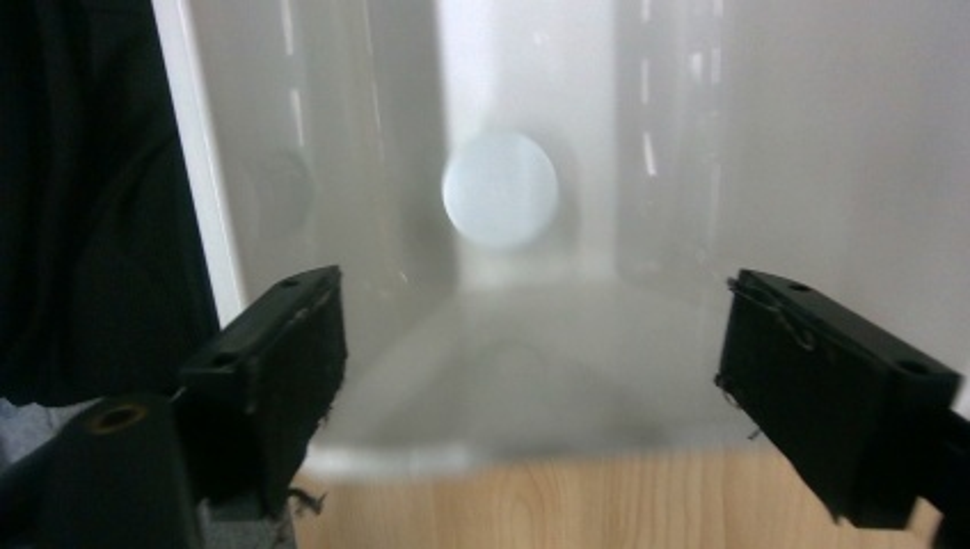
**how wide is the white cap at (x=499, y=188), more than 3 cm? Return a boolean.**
True

